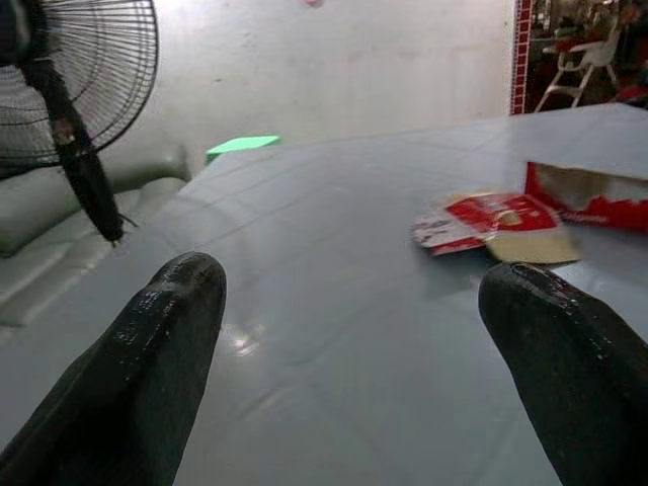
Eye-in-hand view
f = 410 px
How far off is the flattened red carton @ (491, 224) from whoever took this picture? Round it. I'd say 34 cm.
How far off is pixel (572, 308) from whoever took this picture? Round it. I'd say 7 cm.
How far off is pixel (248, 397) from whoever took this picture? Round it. I'd say 23 cm.
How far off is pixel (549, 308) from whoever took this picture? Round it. I'd say 8 cm.
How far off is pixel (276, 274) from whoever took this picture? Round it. I'd say 35 cm.
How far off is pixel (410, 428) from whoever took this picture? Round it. I'd say 20 cm.
